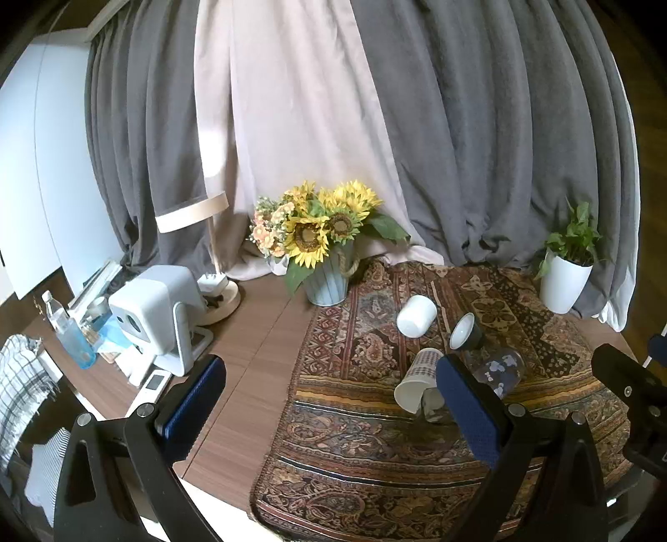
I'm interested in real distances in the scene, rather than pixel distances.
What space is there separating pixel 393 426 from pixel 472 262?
49.7 cm

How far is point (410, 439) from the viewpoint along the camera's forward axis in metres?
0.300

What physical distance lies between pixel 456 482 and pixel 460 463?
29mm

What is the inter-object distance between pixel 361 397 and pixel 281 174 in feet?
1.677

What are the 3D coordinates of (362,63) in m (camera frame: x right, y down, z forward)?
(0.075, -0.524, 0.441)

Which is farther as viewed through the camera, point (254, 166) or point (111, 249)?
point (111, 249)

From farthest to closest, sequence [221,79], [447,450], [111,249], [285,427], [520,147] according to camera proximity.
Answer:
[111,249] → [221,79] → [520,147] → [285,427] → [447,450]

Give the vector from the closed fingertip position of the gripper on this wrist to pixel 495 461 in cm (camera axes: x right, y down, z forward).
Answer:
(5.1, 2.0, -7.8)

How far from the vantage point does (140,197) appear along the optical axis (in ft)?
2.105

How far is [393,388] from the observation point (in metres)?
0.384

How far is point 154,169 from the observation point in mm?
570

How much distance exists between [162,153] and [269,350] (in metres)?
0.638

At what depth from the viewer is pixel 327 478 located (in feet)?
0.862

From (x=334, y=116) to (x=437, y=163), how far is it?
25.1 centimetres

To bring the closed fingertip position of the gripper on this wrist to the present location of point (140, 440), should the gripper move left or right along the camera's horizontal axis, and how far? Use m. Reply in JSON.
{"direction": "left", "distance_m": 0.056}

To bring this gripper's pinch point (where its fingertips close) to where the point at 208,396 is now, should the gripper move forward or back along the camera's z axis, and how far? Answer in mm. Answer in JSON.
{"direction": "back", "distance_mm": 44}

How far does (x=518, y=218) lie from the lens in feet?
1.518

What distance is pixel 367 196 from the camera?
50.3 centimetres

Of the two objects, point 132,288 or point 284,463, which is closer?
point 284,463

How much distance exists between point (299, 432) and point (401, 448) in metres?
0.149

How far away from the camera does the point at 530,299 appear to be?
509 millimetres

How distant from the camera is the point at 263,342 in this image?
51.2cm

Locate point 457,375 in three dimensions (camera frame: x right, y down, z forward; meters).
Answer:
(0.050, 0.037, 0.088)

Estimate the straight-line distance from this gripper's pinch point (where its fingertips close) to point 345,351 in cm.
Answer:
35.2

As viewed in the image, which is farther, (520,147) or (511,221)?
(511,221)

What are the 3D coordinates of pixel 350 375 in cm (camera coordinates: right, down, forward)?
(3.4, 15.7, 41.8)

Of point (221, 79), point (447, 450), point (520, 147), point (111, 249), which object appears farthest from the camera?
point (111, 249)
